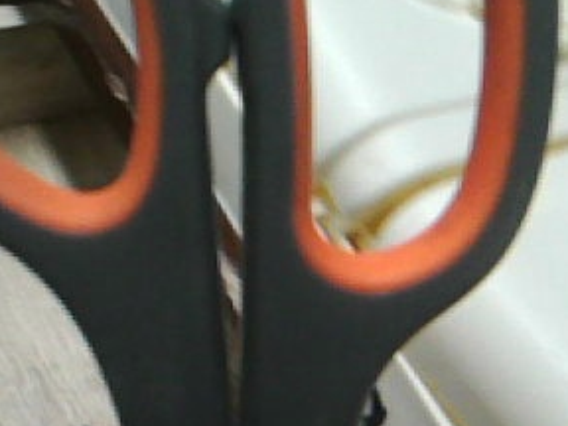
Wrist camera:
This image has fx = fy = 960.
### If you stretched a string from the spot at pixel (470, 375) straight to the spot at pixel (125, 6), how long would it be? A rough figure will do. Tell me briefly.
Just about 6 inches.

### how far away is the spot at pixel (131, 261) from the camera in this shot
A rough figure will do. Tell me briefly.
Depth: 4 inches.

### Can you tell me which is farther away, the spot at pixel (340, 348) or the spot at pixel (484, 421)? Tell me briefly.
Looks like the spot at pixel (484, 421).

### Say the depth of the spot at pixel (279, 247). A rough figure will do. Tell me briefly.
I'd estimate 4 inches.

